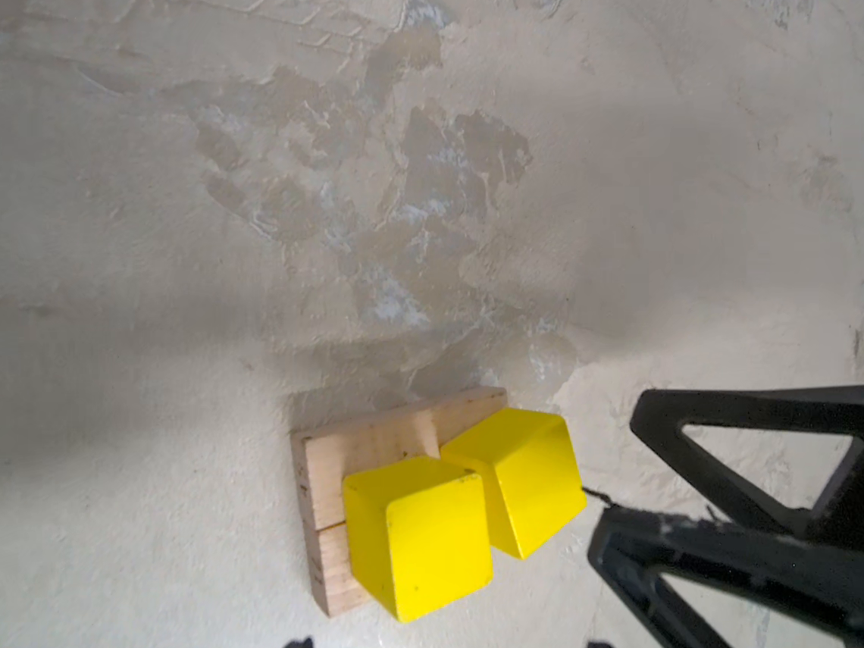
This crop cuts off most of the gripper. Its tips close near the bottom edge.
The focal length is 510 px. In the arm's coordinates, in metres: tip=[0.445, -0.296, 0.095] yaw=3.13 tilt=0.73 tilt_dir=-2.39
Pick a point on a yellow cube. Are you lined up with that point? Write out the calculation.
Yellow cube: at (415, 502)
Going straight down, the gripper lands at: (325, 525)
Offset right in the image ≈ 0.012 m
Offset up in the image ≈ 0.012 m
Image right, in the arm's axes = (cos(yaw), sin(yaw)) = (cos(3.13), sin(3.13)) = (-1.000, 0.012)
Image up, in the arm's axes = (-sin(yaw), cos(yaw)) = (-0.012, -1.000)
Move = offset right × image right + offset up × image up = 0.012 × (-1.000, 0.012) + 0.012 × (-0.012, -1.000) = (-0.012, -0.012) m
Goal = tip + move = (0.445, -0.296) + (-0.012, -0.012) = (0.433, -0.308) m
Distance to move = √((-0.012)² + (-0.012)²) = 0.017 m
Lined up (within 0.02 m)? 0.017 < 0.02, so yes
